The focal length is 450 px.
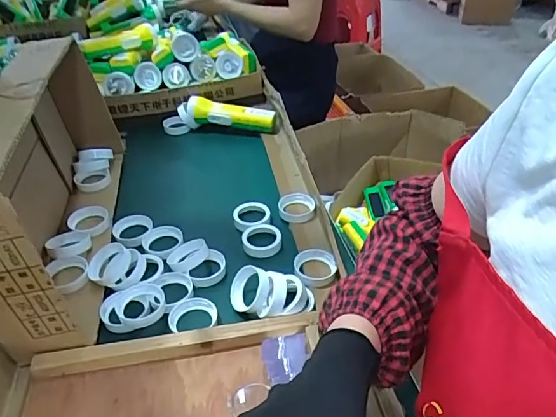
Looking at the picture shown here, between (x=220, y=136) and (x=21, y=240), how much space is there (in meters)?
0.54

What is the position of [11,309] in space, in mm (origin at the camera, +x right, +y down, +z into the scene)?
(-249, 95, 434)

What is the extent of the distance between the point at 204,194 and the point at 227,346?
52.5 cm

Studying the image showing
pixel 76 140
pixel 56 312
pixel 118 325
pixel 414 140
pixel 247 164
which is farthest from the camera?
pixel 414 140

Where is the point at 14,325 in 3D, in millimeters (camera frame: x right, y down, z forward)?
(-253, 113, 446)

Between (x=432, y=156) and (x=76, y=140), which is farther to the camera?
(x=432, y=156)

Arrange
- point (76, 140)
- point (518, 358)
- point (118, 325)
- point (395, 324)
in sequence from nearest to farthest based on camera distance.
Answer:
point (518, 358), point (395, 324), point (118, 325), point (76, 140)

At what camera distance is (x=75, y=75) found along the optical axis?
64.9 cm

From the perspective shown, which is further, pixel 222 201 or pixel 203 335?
pixel 222 201

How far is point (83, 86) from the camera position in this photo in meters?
0.67

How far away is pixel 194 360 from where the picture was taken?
48.6cm

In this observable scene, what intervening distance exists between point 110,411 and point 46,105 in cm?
45.4

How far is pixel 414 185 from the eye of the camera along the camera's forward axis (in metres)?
0.42

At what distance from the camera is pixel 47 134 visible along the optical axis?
705 millimetres

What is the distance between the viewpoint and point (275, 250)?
611mm

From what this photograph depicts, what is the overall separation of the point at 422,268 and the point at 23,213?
61.2 cm

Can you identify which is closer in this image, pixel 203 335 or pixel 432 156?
pixel 203 335

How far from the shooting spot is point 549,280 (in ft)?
0.73

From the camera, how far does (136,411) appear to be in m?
0.44

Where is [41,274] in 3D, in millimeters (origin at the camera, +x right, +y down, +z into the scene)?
(-214, 60, 418)

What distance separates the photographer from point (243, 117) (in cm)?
86.8

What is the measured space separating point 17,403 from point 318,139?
2.913 ft

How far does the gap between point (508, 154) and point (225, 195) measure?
0.76m
